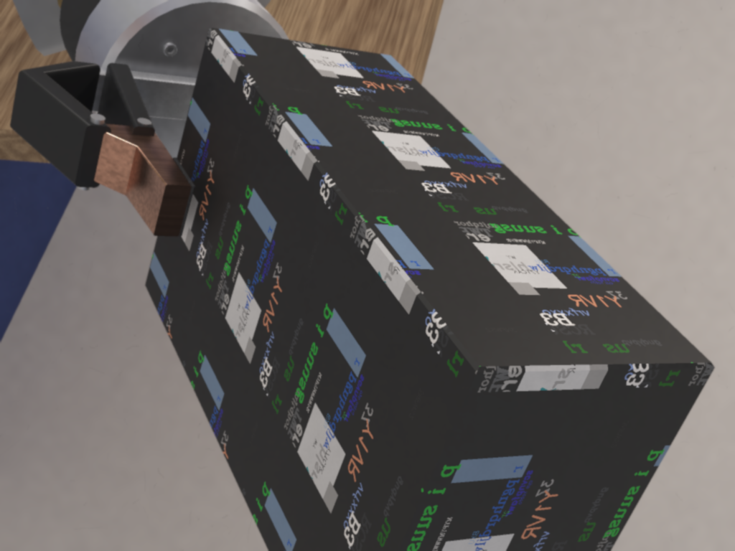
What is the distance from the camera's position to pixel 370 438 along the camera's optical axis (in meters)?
0.24

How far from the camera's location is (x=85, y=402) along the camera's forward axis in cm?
145.2

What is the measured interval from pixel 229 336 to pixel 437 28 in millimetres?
1577

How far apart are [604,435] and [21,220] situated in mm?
1435

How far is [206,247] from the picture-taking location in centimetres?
32.6

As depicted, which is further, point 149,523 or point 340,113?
point 149,523

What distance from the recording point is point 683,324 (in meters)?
1.40

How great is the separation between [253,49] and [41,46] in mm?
218

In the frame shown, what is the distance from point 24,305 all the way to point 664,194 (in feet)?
3.06

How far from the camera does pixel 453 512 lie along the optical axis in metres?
0.23

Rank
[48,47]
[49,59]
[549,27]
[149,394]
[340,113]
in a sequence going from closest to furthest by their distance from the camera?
[340,113], [48,47], [49,59], [149,394], [549,27]

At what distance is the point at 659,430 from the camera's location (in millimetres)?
245

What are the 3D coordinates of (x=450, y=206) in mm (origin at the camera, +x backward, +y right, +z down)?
(-269, 21, -17)

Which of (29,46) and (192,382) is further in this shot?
(29,46)

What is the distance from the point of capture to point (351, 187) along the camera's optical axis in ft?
0.85

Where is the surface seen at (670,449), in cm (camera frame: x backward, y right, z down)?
(-130.0, 36.4, 20.9)

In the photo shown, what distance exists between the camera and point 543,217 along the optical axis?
0.28 m

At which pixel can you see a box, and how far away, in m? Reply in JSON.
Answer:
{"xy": [402, 320], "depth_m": 0.230}
